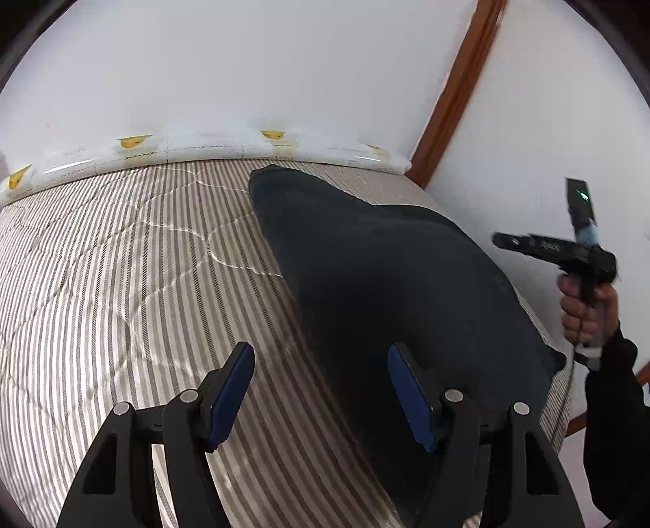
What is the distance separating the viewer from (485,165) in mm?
425

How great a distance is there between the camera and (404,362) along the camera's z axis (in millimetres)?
94

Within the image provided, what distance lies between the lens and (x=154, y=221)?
208 millimetres

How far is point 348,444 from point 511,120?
623 millimetres

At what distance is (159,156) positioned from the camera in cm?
27.8

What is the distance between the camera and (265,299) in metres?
0.19

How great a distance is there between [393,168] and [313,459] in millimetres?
550

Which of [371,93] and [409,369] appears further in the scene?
[371,93]

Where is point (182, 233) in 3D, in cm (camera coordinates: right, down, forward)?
(-14.1, -4.3, 20.8)

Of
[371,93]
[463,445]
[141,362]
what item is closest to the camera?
[463,445]

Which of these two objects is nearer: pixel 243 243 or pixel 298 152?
pixel 243 243

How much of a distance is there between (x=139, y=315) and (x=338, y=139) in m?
0.46

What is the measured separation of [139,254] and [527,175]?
0.64 m

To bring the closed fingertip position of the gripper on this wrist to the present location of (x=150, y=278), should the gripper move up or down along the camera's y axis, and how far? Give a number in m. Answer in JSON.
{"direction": "up", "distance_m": 0.034}

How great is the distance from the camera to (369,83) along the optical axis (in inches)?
14.45

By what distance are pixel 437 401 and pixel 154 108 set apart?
0.48m

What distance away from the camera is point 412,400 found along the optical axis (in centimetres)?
8.0

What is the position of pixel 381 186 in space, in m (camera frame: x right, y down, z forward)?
(0.103, -0.176, 0.441)

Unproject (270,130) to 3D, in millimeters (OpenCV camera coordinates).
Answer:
(-101, -264, 376)

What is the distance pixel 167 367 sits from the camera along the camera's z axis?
0.420 feet

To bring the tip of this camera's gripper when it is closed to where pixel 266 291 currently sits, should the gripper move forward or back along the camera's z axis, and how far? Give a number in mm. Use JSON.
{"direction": "forward", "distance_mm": 66}

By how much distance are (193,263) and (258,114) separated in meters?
0.31

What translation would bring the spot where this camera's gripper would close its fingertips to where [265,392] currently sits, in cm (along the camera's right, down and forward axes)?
(-3.9, 3.7, 1.0)

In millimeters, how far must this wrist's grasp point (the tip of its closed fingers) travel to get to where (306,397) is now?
48

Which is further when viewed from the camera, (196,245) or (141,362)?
(196,245)

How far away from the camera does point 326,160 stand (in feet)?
1.39

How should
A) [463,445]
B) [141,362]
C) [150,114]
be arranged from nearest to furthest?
[463,445], [141,362], [150,114]
